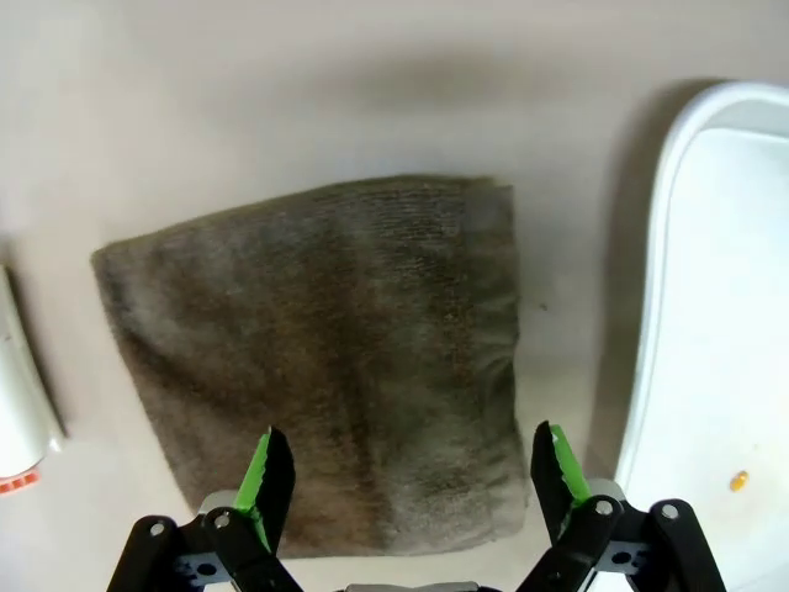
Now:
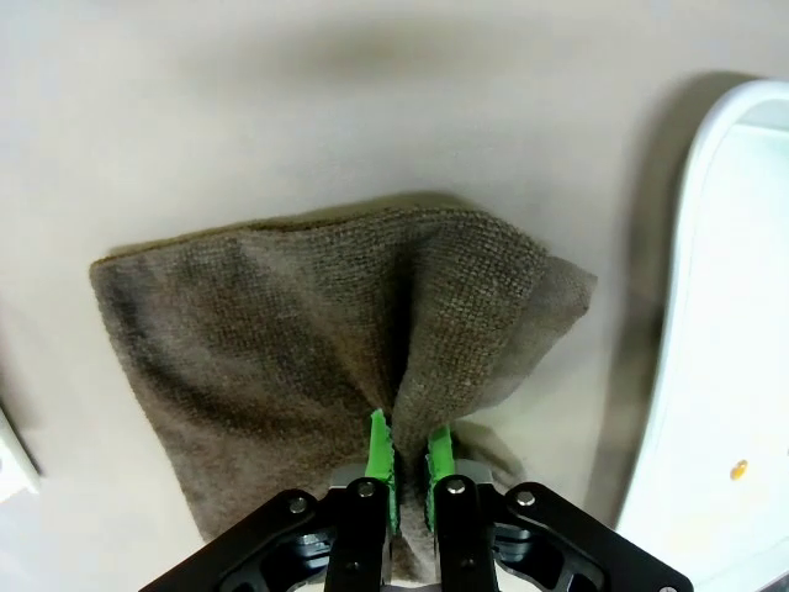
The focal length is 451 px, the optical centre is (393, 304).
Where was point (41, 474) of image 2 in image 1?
[66, 436]
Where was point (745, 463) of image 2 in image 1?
[745, 474]
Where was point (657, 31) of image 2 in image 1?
[638, 43]
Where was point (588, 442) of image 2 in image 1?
[577, 434]
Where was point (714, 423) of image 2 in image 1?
[708, 427]
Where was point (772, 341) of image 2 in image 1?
[768, 346]
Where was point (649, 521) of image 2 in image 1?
hidden
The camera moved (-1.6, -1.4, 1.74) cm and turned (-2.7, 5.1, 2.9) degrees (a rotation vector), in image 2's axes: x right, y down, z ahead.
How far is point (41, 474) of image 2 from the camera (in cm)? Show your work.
Same point in image 1: (66, 436)
Lens distortion: too large to triangulate
Depth ≈ 17.6 cm
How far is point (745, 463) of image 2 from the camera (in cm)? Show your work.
Same point in image 1: (745, 474)
Lens distortion: too large to triangulate
Depth ≈ 19.1 cm
